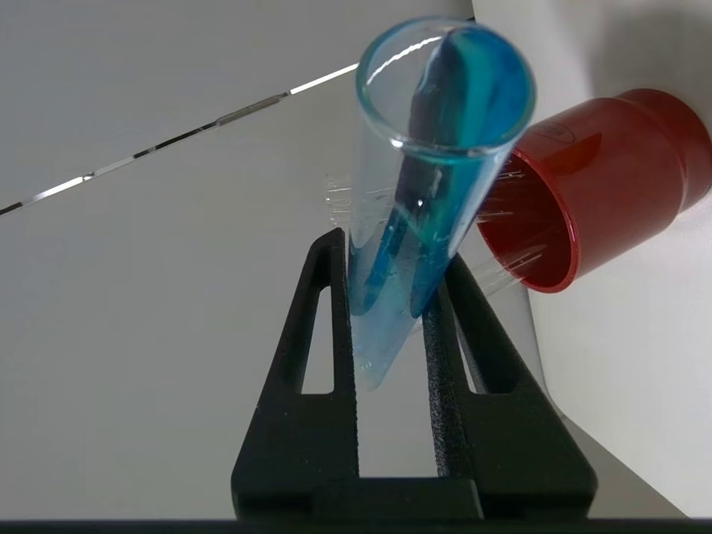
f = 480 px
proximity winner the spot at pixel <256, 254> vs the dark red cup @ <603, 186>: the dark red cup @ <603, 186>
how much farther the spot at pixel <60, 432> is than the spot at pixel <33, 208>: 52 millimeters
range to the spot at pixel <709, 386>: 306 millimeters
distant one of the spot at pixel <72, 29>, the spot at pixel <94, 279>: the spot at pixel <94, 279>
the spot at pixel <179, 219> depth estimate: 330 millimeters
d(the dark red cup @ <603, 186>, the spot at pixel <94, 279>): 314 millimeters
the spot at pixel <60, 432> ↔ the spot at pixel <33, 208> distance: 171 millimeters
